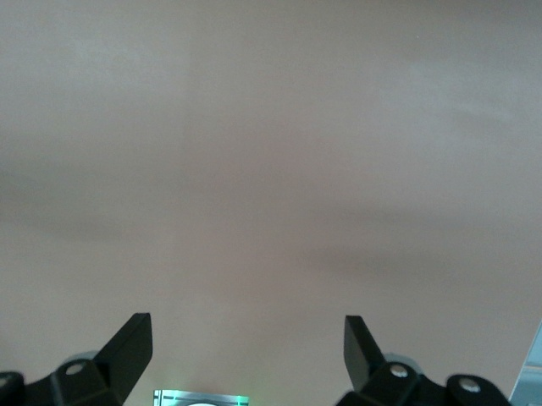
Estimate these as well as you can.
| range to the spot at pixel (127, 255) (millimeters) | 595 |
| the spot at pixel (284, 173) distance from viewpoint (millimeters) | 571 |
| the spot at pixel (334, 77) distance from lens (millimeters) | 534 |
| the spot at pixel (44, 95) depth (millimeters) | 519 |
